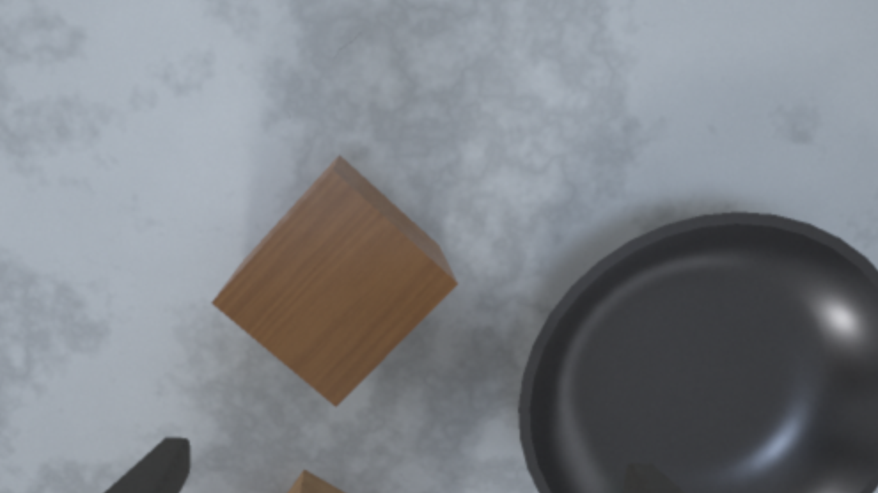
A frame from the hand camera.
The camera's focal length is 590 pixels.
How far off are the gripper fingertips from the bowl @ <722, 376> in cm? 10.8
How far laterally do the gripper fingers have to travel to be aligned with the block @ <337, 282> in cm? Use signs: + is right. -1.5
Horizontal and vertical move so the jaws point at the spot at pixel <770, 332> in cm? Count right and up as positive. [+10.6, +0.7]
